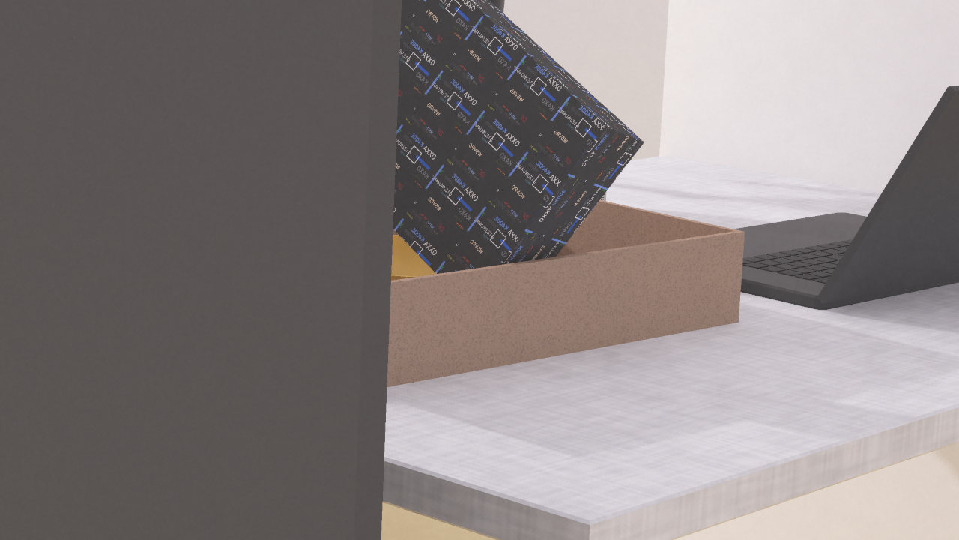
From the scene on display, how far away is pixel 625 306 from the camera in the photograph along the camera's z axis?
69.08 inches

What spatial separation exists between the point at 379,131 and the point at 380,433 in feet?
0.511

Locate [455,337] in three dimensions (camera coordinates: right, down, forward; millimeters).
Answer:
(-17, 49, 1637)

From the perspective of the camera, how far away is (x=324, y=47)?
112.8 centimetres

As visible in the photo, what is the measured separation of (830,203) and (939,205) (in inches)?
20.52

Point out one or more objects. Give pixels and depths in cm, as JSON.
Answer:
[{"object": "box", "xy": [494, 140], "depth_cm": 168.8}]

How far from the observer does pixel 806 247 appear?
2113mm

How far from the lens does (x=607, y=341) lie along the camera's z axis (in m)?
1.748

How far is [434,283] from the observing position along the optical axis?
161.3 centimetres

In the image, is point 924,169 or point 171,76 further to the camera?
point 924,169

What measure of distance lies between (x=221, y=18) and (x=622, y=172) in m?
1.433

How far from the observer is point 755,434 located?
4.990 ft

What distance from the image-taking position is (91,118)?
4.126 ft

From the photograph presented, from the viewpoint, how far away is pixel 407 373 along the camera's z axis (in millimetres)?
1610

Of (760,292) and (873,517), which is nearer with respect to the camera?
(760,292)

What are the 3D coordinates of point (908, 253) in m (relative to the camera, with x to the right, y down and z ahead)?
(0.366, -0.014, 1.944)

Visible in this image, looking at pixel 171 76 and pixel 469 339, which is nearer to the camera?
pixel 171 76

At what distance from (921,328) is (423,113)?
0.457m
